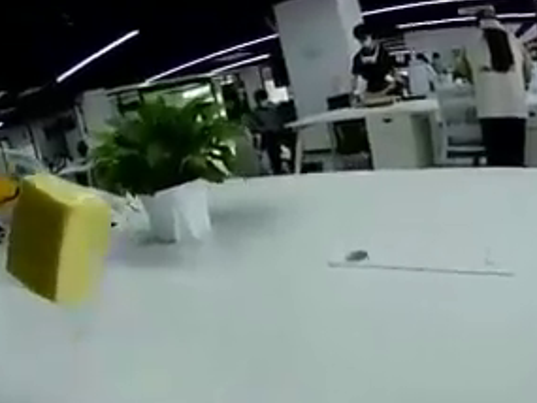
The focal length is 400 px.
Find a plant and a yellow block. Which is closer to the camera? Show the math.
Plant: pixel (164, 145), depth: about 79.5 cm
Yellow block: pixel (61, 230), depth: about 26.4 cm
Compare the depths: 26.4 < 79.5
Closer to the camera: yellow block
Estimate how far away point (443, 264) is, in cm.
52.5
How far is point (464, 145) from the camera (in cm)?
272.5
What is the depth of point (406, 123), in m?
2.786
